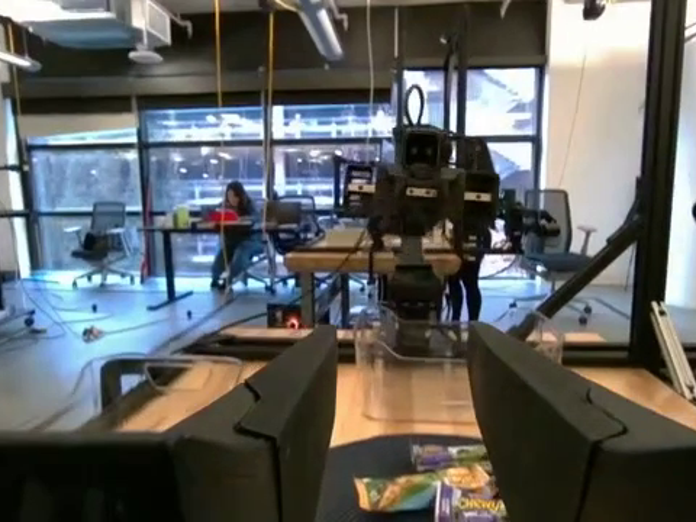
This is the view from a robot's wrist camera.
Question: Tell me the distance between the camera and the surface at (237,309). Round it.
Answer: 420 cm

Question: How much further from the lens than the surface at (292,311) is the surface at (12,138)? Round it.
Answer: 197 cm

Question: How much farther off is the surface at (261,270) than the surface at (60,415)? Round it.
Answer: 238 cm

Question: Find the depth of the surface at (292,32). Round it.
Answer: 463 cm

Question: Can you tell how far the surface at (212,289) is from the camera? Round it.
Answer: 486 cm

